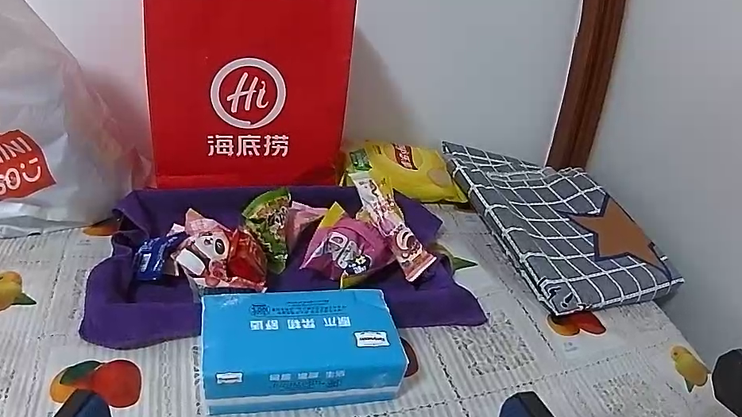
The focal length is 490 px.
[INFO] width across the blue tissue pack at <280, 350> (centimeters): 9.3
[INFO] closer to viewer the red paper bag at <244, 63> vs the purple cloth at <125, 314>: purple cloth
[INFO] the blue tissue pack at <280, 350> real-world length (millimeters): 151
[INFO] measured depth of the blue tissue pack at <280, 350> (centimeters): 35.5
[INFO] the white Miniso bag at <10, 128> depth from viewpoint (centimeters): 43.3
